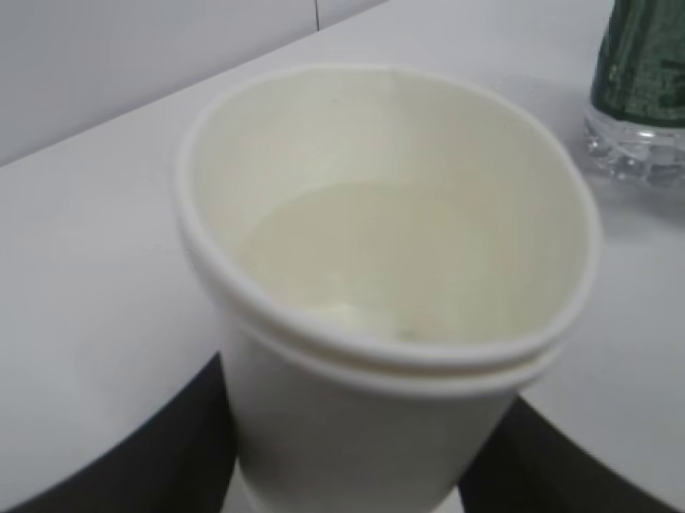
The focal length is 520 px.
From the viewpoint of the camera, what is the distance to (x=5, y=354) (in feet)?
0.602

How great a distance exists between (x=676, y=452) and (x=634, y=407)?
0.61 inches

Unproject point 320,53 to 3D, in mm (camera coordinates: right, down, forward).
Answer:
(-16, -134, 381)

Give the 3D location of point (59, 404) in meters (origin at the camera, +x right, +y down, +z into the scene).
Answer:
(-0.089, 0.052, 0.167)

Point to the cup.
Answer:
(375, 268)

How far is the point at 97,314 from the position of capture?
19.6 centimetres

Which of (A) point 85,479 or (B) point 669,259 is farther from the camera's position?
(B) point 669,259

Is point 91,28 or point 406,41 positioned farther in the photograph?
point 406,41

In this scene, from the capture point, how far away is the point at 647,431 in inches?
5.98

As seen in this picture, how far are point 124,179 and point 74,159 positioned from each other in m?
0.039

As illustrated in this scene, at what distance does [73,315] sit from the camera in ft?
0.642

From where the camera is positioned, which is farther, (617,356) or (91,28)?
(91,28)

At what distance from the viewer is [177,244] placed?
0.225m

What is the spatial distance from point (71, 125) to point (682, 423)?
0.316 m

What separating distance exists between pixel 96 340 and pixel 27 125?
0.525 feet

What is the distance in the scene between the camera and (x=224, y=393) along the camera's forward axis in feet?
0.323

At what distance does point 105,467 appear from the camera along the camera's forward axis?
0.074 metres

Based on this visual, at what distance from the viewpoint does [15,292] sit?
207 millimetres
